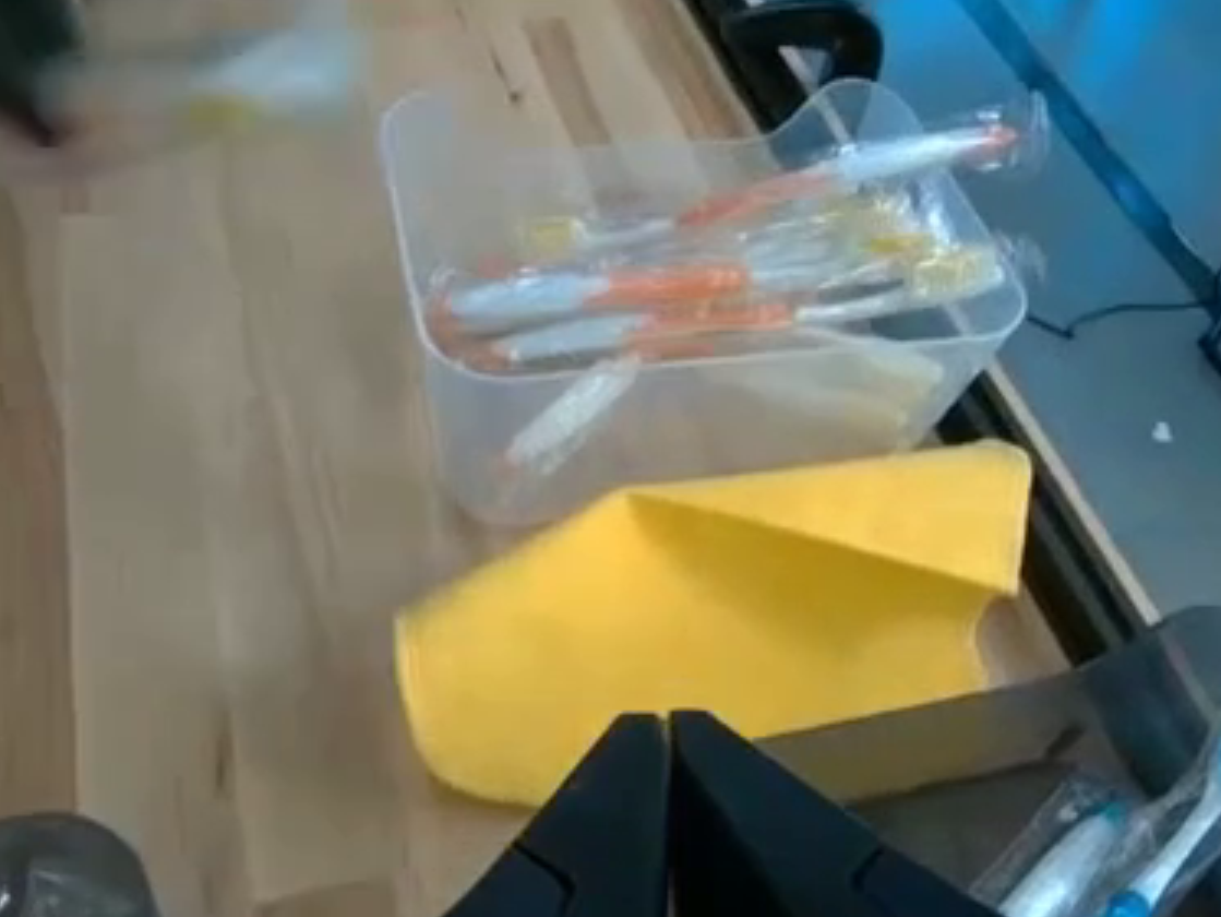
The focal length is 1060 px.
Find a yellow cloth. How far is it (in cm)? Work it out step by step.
Pixel: (764, 597)
Edges: (405, 692), (1022, 532)
Apparent size = √((1022 - 405)² + (692 - 532)²) = 637 px
Real size ≈ 20.2 cm
Distance = focal length × real size / apparent size = 1060 × 20.2 / 637 = 33.6 cm
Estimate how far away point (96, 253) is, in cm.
41.9
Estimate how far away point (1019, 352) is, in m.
1.786
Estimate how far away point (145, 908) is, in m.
0.212
